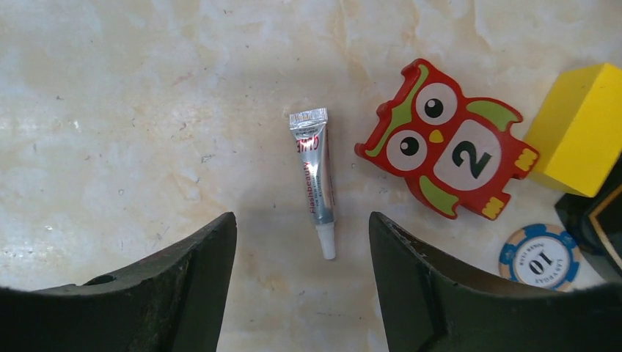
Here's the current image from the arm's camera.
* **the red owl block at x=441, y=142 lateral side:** Right.
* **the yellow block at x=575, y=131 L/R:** Right.
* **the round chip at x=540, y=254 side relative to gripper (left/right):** Right.
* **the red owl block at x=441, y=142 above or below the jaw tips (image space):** Above.
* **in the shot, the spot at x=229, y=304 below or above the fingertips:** Below.
